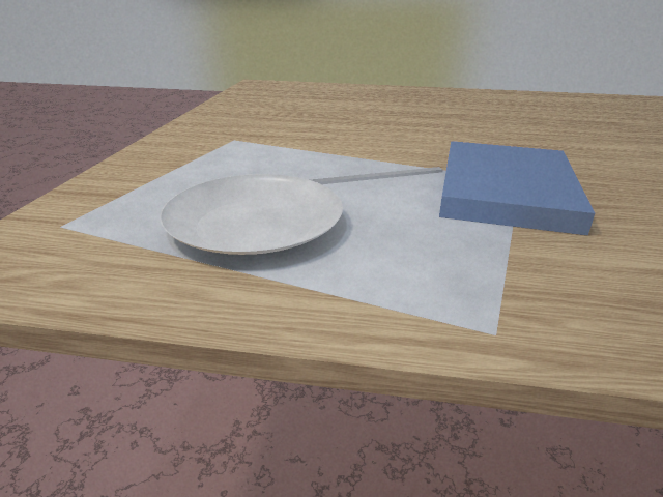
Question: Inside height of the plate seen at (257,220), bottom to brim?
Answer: 2.0 centimeters.

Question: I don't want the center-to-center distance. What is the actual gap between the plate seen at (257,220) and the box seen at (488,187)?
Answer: 11.3 centimeters.

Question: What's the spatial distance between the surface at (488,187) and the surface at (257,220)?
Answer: 27.0 centimeters.

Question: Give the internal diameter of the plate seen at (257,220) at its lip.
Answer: 19.0 centimeters.

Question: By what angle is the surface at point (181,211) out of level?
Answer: 30 deg.

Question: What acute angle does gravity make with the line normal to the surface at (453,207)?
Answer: 90 deg.

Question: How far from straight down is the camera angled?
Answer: 60 deg.

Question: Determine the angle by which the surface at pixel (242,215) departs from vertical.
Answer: 90 deg.

